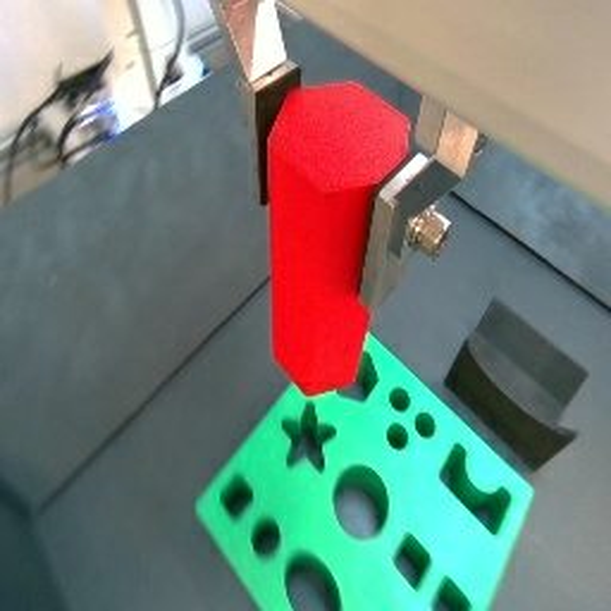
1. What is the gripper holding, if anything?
The gripper is holding a red hexagonal peg between its metal jaws.
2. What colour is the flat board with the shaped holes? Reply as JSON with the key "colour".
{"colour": "green"}
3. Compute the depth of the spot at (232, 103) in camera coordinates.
19.0 inches
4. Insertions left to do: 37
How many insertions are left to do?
37 insertions
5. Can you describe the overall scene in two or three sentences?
A robot gripper with metal jaws holds a red hexagonal peg above a green board with cutouts of various shapes. The board rests on a dark grey surface beside a black block with a curved side. Some cables and a blue light can be seen in the blurry background.
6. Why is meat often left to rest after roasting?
Resting lets the juices settle back through the meat so it stays moist when carved.
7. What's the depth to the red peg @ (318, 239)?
4.8 inches
